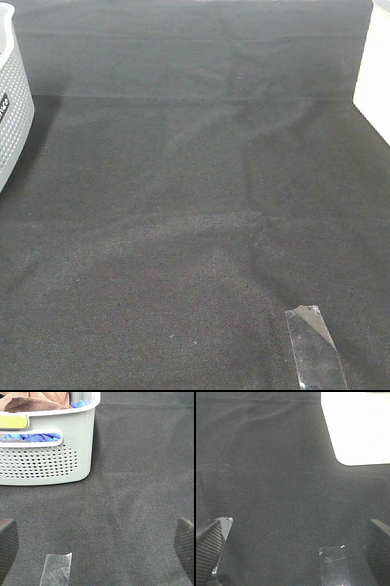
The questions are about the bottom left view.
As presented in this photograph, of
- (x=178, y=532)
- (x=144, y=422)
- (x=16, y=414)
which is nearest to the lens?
(x=178, y=532)

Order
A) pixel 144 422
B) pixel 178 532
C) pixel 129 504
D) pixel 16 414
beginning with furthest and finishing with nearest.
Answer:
pixel 144 422, pixel 129 504, pixel 16 414, pixel 178 532

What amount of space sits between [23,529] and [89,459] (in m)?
0.190

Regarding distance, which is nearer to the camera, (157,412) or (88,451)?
(88,451)

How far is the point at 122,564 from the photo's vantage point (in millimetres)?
340

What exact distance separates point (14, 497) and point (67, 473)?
11.9cm

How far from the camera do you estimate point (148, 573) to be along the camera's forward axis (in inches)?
13.05

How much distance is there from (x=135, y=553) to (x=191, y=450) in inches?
13.35

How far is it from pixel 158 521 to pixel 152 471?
139 mm

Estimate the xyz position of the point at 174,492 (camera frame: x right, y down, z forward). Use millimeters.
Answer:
(171, 7, 443)

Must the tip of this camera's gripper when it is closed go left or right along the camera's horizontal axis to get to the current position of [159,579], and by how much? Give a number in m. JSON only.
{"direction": "right", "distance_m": 0.100}

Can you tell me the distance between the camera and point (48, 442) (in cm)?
35.2

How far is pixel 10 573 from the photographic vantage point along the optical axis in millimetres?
323

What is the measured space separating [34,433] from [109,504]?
0.657 ft

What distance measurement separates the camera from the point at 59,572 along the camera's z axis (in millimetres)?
328

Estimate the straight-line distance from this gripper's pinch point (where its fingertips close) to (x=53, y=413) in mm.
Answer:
242

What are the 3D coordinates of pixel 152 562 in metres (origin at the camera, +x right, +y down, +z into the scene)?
(0.093, 0.123, 0.344)

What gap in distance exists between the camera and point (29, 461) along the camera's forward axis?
15.09 inches

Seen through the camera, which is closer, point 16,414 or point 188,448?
point 16,414

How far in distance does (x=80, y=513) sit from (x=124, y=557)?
0.386 feet

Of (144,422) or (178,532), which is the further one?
(144,422)

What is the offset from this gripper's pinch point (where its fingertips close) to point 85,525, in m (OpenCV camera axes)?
(-0.022, 0.043, 0.263)

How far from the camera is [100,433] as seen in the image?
1.866 feet

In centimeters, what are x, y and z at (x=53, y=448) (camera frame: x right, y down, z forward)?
(-8.0, -7.5, 36.4)

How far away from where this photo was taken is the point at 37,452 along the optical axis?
1.207 ft

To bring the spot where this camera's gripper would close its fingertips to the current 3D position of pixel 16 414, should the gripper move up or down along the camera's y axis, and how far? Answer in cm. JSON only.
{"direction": "up", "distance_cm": 14.1}

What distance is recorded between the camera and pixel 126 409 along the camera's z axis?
2.159 feet
